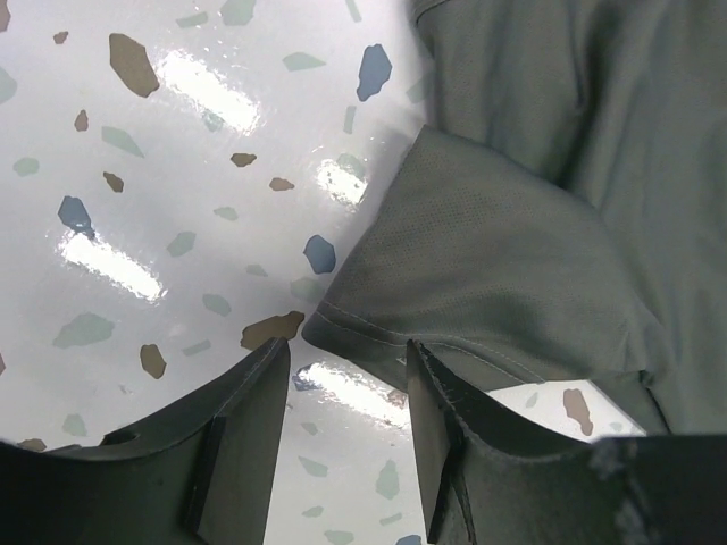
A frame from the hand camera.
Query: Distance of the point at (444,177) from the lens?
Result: 167 millimetres
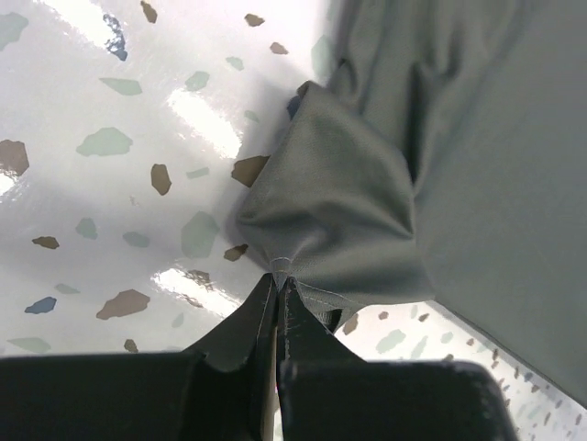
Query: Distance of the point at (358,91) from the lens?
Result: 195 millimetres
